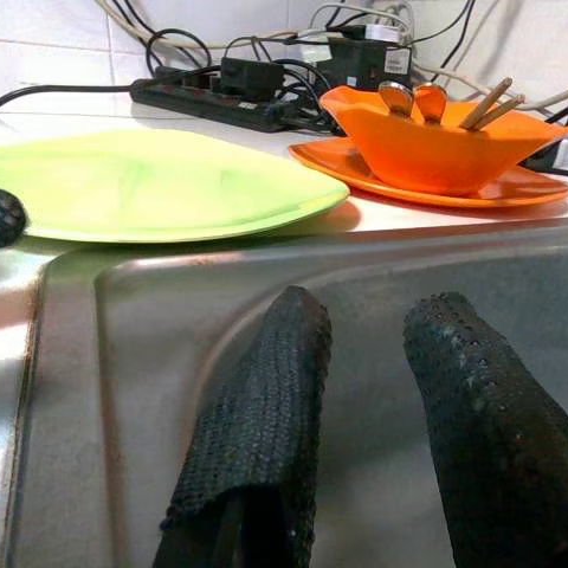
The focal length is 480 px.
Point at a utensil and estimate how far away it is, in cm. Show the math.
Pixel: (431, 97)
Edge pixels: (430, 83), (430, 122)
Apparent size = 122 − 83 = 39 px
True size ≈ 2.3 cm
Distance from the camera = focal length × true size / apparent size = 480 × 2.3 / 39 = 28.3 cm
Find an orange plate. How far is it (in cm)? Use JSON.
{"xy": [336, 156], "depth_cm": 41.7}
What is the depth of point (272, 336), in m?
0.080
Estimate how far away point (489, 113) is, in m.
0.275
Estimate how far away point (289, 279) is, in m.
0.222
